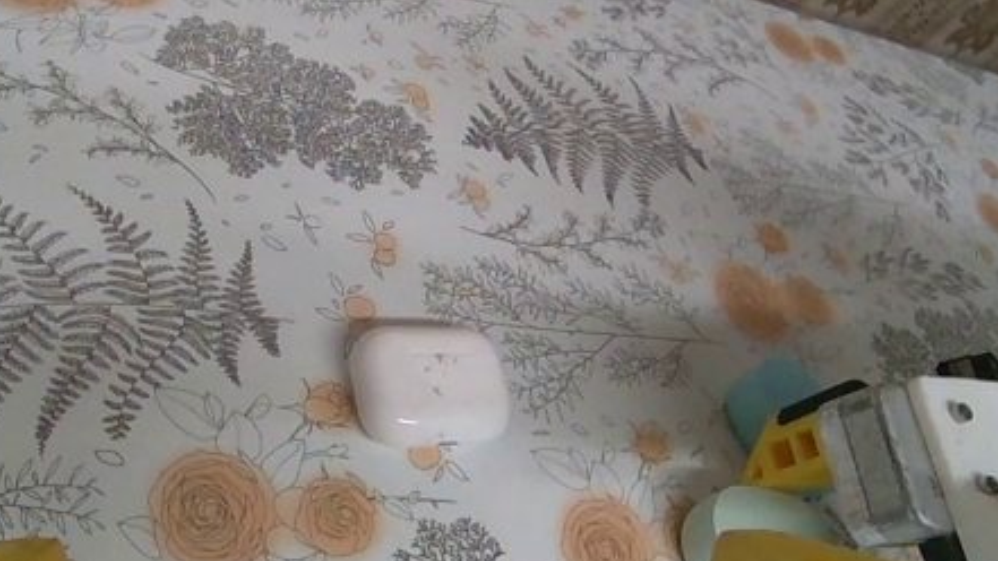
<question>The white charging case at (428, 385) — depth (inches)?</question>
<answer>~12.2 inches</answer>
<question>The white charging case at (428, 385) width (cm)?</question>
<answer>~5.7 centimetres</answer>
